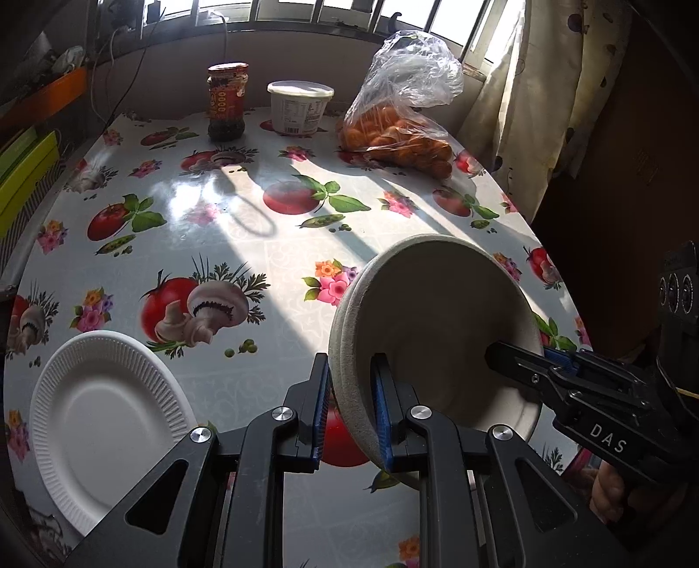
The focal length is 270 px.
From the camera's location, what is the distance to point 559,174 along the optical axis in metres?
0.702

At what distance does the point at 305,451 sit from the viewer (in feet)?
0.223

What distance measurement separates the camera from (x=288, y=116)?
1.222 ft

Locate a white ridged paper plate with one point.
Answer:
[105, 420]

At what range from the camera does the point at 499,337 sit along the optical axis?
15.0 centimetres

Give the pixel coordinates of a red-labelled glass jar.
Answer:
(227, 101)

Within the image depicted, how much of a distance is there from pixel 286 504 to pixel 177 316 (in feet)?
0.553

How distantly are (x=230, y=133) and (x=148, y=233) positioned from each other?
0.238 metres

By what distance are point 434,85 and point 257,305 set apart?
1.141 ft

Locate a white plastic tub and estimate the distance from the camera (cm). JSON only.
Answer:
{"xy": [299, 107], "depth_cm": 35.9}

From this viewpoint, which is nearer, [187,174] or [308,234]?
[308,234]

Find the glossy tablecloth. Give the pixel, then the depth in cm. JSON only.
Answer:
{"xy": [245, 219], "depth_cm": 26.8}

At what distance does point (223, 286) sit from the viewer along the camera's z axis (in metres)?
0.218

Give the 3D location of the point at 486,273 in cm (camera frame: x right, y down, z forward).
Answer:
(8.3, -1.2, 14.6)

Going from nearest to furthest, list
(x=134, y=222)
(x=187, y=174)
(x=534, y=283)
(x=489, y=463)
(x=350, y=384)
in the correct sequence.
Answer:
(x=489, y=463)
(x=350, y=384)
(x=134, y=222)
(x=187, y=174)
(x=534, y=283)

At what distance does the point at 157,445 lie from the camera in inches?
4.86

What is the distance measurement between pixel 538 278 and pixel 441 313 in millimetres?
294

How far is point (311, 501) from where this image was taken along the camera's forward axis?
5.53 inches

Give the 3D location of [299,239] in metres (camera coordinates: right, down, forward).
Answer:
(-0.049, -0.055, 0.267)

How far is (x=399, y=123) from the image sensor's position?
0.384 metres

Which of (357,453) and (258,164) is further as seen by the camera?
(258,164)
